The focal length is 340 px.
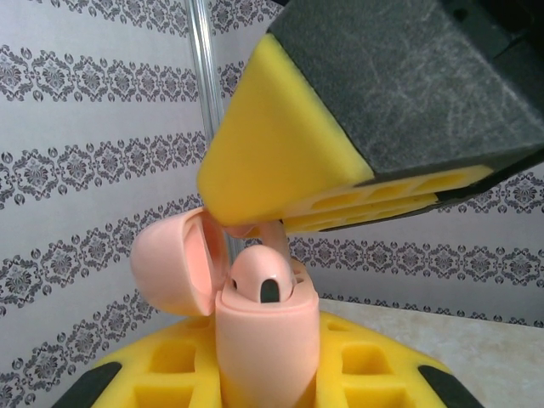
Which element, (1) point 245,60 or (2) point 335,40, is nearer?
(2) point 335,40

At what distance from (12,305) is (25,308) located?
0.017m

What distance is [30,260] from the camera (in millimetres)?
456

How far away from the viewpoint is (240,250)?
2.777 ft

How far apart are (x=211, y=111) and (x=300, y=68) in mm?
739

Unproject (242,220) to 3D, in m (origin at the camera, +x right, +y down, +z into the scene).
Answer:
(-0.005, 0.003, 0.075)

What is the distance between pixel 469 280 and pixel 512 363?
0.182 meters

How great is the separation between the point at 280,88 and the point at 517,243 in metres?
0.670

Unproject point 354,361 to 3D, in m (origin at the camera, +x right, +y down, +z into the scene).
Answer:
(0.018, 0.032, 0.069)

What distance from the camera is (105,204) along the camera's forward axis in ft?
1.832

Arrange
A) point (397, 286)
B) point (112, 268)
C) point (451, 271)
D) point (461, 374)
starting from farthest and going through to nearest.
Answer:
1. point (397, 286)
2. point (451, 271)
3. point (112, 268)
4. point (461, 374)

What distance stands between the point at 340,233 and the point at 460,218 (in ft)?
0.750

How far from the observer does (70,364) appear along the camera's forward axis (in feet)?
1.647

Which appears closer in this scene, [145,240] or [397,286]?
[145,240]

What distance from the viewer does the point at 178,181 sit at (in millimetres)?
703

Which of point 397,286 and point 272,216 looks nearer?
point 272,216

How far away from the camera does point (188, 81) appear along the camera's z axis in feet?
2.386

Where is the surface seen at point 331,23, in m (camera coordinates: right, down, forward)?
(0.012, -0.034, 0.062)

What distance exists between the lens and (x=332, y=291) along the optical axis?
765mm

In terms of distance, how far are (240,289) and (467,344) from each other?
22.77 inches

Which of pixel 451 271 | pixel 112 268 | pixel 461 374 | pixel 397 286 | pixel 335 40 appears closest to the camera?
pixel 335 40

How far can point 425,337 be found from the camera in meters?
0.538

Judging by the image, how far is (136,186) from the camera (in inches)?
24.12
